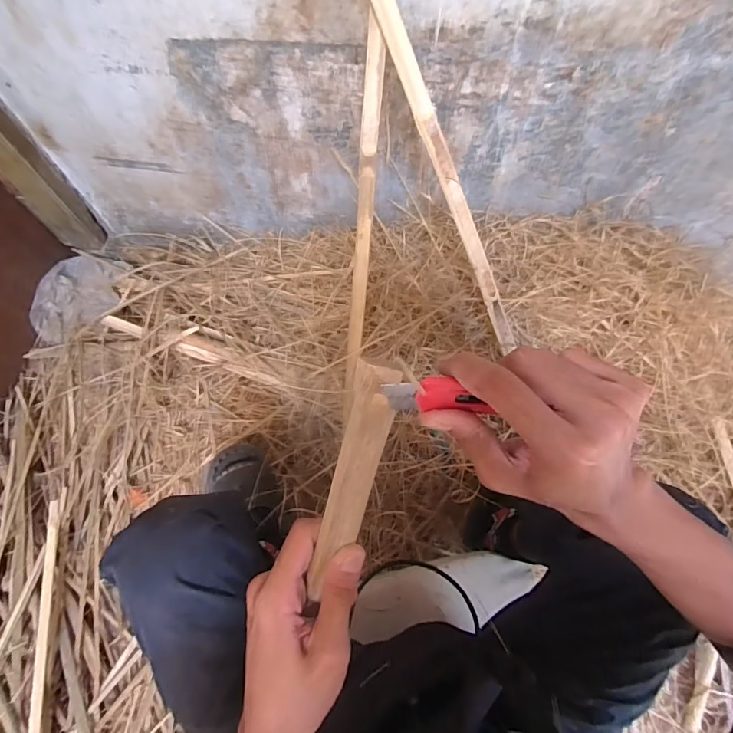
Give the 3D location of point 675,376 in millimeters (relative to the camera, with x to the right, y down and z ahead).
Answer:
(551, 19, 806)

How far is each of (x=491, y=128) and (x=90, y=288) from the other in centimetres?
100.3

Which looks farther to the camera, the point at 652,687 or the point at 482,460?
the point at 652,687

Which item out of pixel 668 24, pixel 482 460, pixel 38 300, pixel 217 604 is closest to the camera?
pixel 482 460

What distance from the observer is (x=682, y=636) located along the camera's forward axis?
0.421m

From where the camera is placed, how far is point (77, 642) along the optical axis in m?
0.826

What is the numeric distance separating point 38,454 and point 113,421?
16.5cm

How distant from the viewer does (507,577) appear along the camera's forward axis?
0.730 metres

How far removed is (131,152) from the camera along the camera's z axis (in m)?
0.923

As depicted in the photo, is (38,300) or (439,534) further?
(38,300)

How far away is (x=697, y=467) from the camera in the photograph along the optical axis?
89.1cm

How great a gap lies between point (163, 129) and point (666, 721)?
141.9 centimetres

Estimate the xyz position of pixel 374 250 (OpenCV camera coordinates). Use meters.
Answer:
(0.018, -0.259, 1.008)

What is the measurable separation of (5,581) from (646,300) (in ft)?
4.213

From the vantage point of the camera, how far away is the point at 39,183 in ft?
3.218

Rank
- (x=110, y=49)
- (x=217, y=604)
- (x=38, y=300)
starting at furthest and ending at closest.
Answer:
(x=38, y=300) > (x=110, y=49) > (x=217, y=604)

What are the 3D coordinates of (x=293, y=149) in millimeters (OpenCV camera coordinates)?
(-141, -417, 865)

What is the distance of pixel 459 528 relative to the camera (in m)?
0.890

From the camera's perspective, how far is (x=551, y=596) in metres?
0.511

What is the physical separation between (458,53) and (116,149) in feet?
2.274

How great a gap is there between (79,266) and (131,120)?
0.449 m

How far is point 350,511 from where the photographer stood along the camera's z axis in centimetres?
28.6

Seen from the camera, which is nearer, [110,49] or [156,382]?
[110,49]
